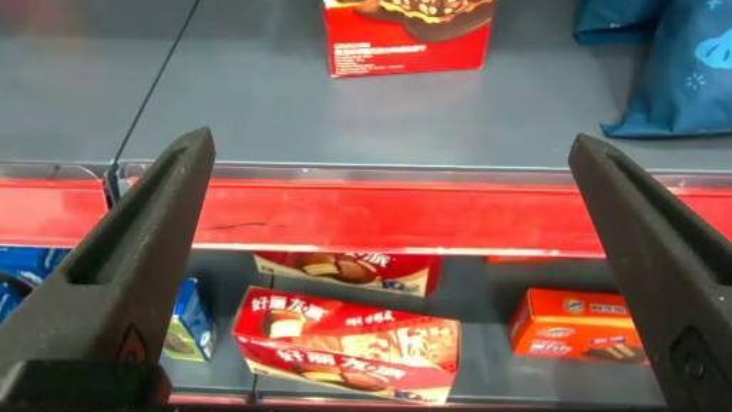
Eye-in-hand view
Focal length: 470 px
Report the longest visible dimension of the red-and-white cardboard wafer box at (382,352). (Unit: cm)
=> 24.2 centimetres
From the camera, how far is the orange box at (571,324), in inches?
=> 20.6 inches
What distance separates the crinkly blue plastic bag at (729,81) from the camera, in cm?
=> 21.6 centimetres
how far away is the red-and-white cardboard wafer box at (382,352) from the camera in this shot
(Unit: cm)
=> 49.0 centimetres
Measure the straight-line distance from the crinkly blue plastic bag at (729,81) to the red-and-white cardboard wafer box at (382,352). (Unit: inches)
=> 15.6 inches
